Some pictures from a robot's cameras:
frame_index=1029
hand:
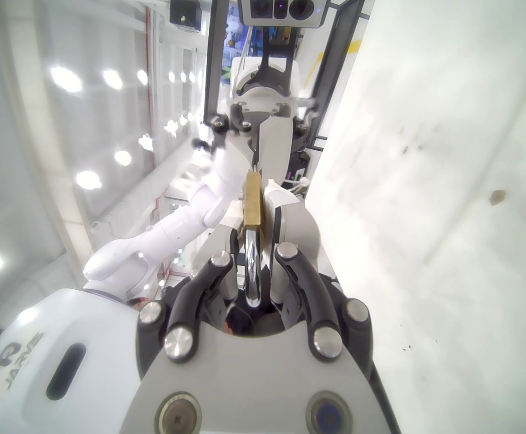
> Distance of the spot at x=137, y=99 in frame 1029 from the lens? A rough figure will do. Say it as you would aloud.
fourteen feet
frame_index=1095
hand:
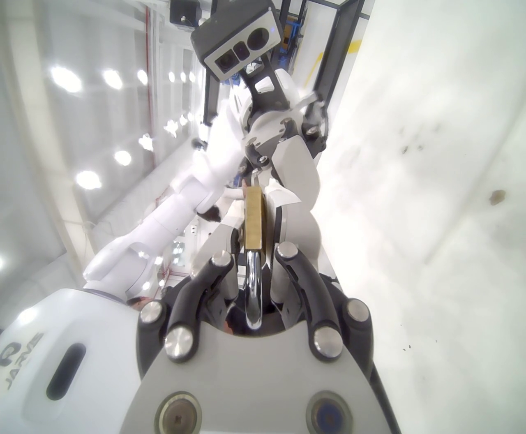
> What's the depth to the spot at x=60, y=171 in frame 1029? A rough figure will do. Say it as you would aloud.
nine feet
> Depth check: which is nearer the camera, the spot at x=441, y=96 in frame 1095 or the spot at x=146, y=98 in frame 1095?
the spot at x=441, y=96 in frame 1095
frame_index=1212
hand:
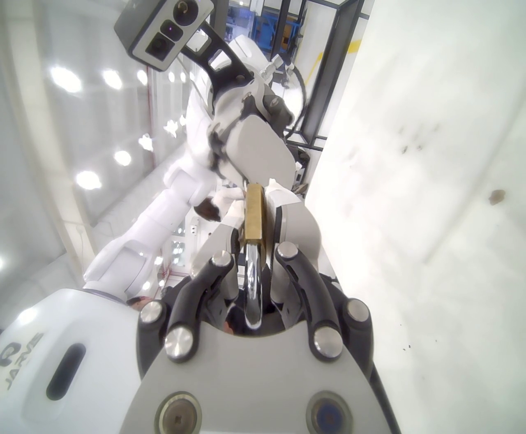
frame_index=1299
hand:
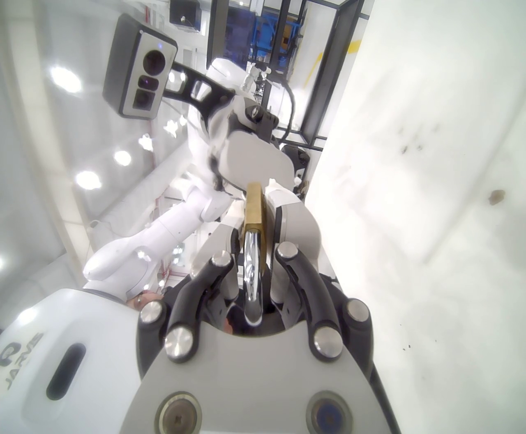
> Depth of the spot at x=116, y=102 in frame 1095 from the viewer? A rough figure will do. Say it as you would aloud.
twelve feet
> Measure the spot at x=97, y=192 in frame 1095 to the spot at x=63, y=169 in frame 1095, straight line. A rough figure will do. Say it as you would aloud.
three feet
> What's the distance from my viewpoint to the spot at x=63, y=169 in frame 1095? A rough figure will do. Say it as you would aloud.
nine feet
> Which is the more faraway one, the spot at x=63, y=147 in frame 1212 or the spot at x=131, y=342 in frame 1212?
the spot at x=63, y=147 in frame 1212
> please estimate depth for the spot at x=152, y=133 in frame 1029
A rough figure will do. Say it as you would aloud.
sixteen feet
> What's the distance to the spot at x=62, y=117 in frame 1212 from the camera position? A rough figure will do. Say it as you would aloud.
nine feet
